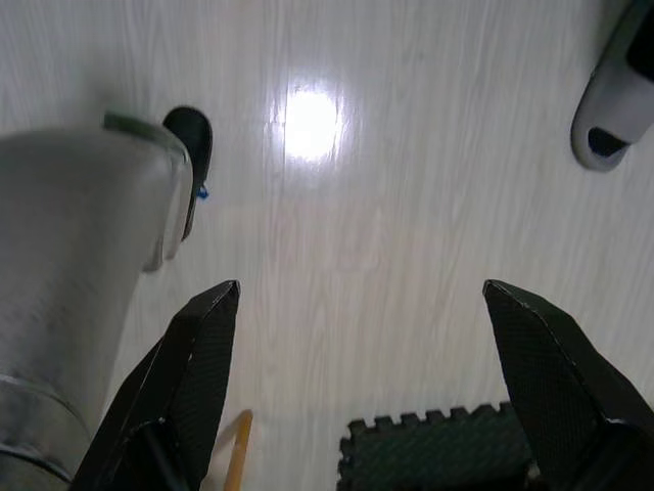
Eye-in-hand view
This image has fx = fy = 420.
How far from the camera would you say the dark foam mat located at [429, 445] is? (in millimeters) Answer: ~781mm
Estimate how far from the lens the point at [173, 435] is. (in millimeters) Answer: ~67mm
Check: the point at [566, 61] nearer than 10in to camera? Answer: no
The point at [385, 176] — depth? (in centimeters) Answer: ~61.5cm
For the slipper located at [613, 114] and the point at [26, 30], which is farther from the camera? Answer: the slipper located at [613, 114]
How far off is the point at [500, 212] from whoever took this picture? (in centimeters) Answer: ~66.3cm
